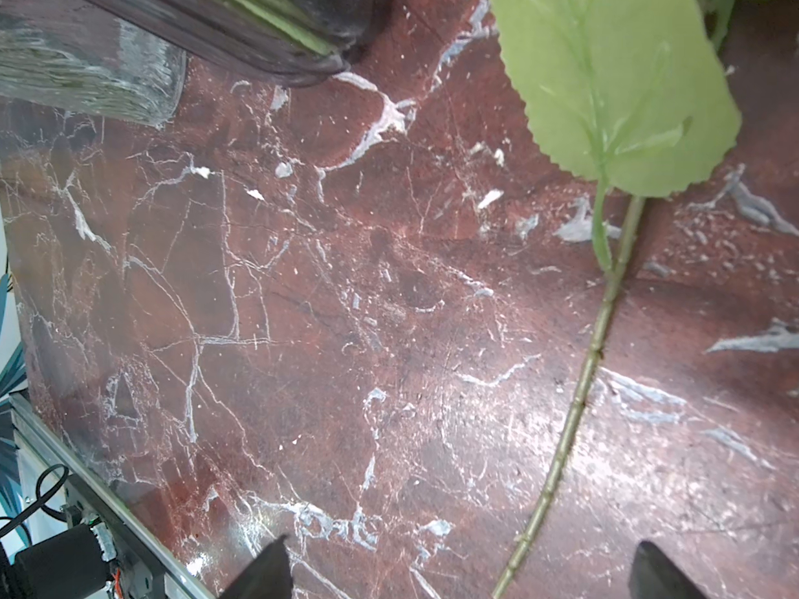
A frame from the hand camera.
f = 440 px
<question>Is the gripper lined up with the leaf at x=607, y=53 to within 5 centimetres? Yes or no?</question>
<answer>no</answer>
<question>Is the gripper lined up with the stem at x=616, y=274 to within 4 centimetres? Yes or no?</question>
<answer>no</answer>
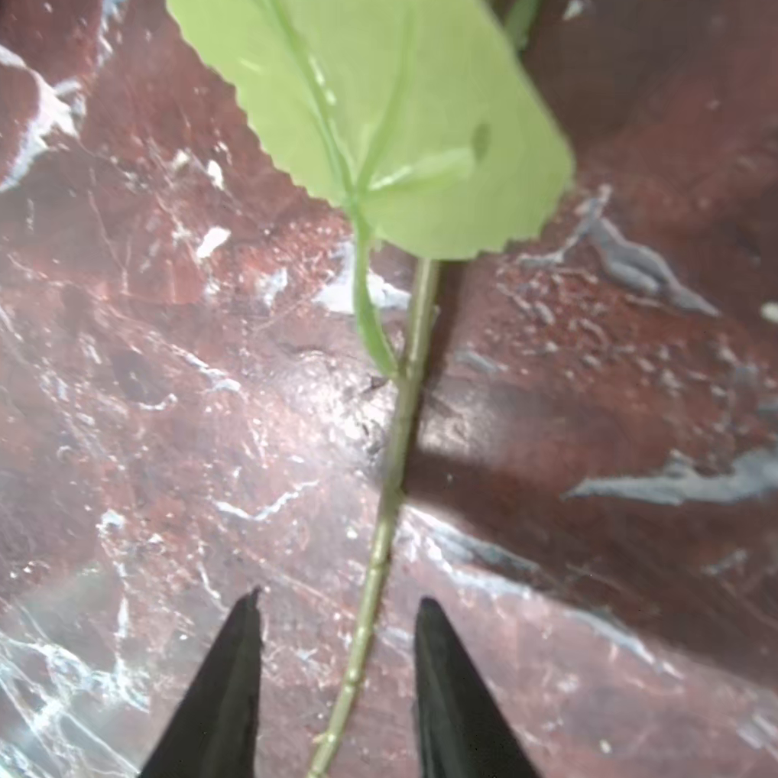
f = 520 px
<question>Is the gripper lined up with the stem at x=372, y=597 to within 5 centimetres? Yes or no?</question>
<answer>yes</answer>
